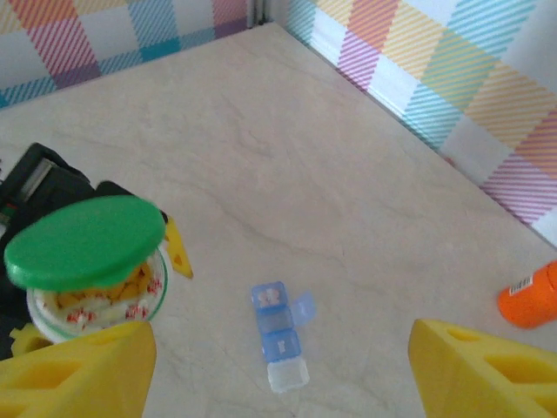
<question>Suppose the robot picks up the whitish bottle located at x=97, y=300, then the orange bottle located at x=529, y=298. Which way does its hand move between the picks, right or left?</question>
<answer>Right.</answer>
<question>Is it accurate to tell a viewer of this photo that the whitish bottle located at x=97, y=300 sits on the left side of the orange bottle located at x=529, y=298?</question>
<answer>Yes.</answer>
<question>In a depth map coloured red for near and blue for far, would the orange bottle located at x=529, y=298 be bluer than the whitish bottle located at x=97, y=300?</question>
<answer>Yes.</answer>
<question>If both were the same real size, which would look bigger in the photo: the whitish bottle located at x=97, y=300 or the orange bottle located at x=529, y=298?</question>
<answer>The whitish bottle.</answer>
